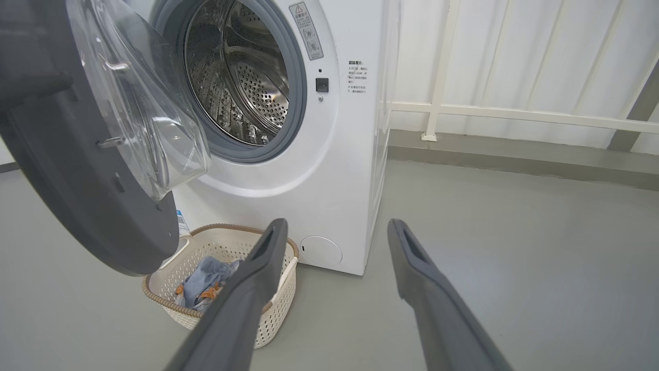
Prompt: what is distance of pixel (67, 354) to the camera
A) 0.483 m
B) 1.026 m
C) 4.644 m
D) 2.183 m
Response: A)

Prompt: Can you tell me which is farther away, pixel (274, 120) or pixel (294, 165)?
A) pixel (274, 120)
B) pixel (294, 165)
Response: A)

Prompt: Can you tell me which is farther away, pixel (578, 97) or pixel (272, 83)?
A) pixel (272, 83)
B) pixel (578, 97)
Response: B)

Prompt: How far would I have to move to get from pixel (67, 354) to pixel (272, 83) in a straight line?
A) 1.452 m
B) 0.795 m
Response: B)

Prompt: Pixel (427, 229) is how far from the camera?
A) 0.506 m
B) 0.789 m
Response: B)

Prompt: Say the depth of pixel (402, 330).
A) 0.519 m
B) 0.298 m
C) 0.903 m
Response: A)

